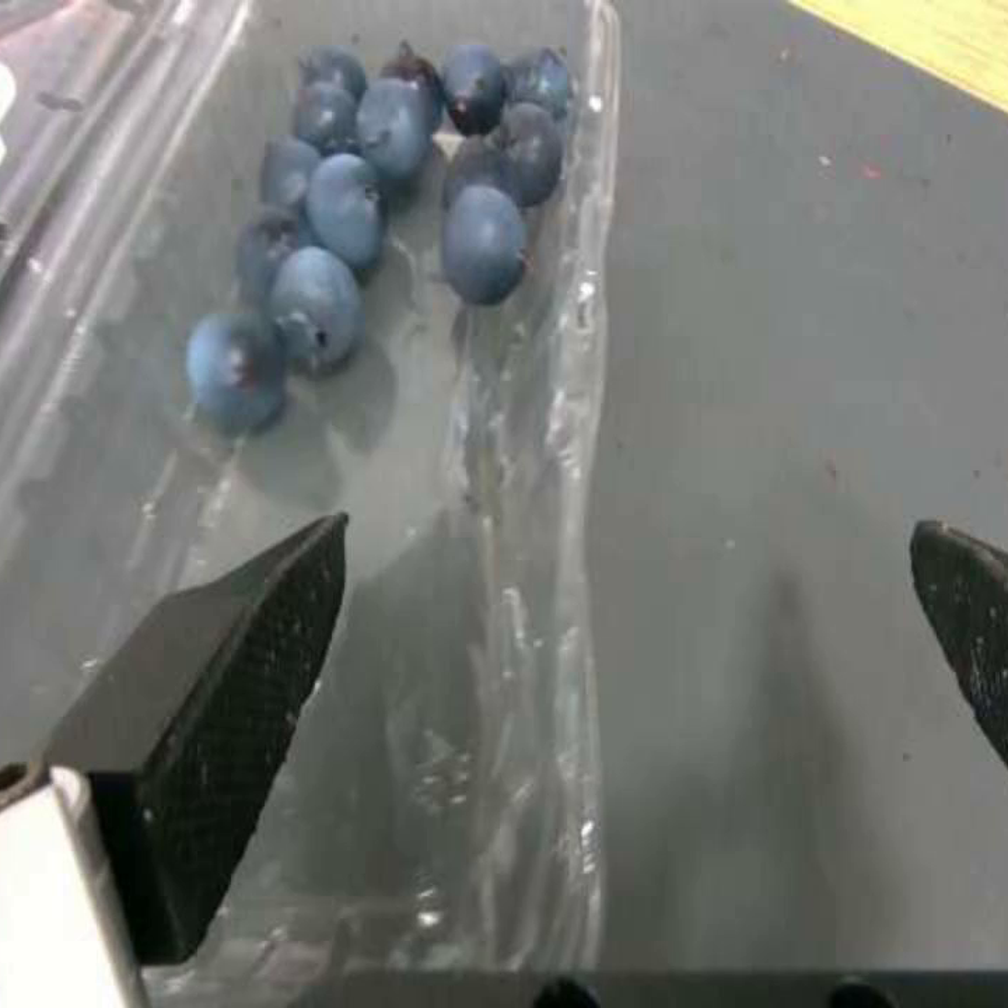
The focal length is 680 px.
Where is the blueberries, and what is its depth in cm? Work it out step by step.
Position in the image: (371, 196)
Edge pixels: (304, 211), (382, 211)
Size in pixels = 382 - 304 = 78 px
True size ~ 1.9 cm
Depth = focal length * true size / size in pixels = 680 * 1.9 / 78 = 16.6 cm
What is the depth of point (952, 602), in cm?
11.0
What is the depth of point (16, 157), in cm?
18.3
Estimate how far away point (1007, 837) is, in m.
0.134
